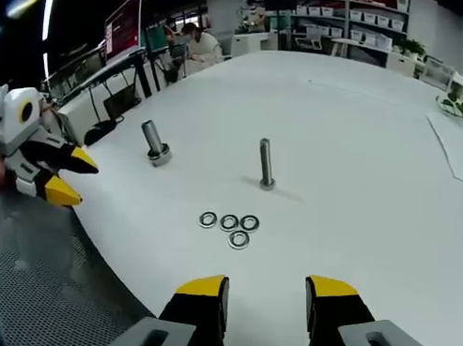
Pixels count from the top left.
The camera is 16 cm above the table.
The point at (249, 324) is 0 cm above the table.
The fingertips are 3 cm off the table.
